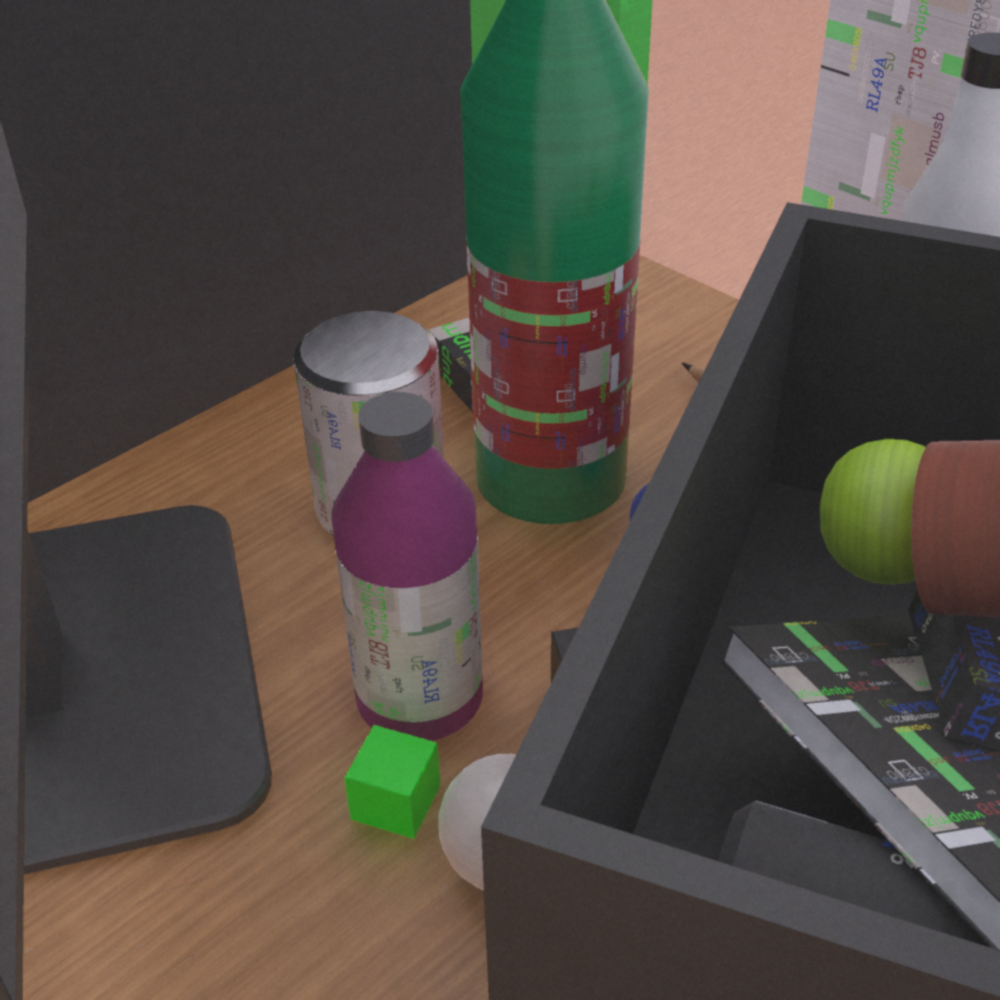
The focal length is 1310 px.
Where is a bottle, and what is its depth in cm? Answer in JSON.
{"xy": [409, 575], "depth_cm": 54.3}
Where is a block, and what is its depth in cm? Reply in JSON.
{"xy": [393, 781], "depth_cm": 55.8}
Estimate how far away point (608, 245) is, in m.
0.624
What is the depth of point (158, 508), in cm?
74.5
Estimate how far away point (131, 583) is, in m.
0.684
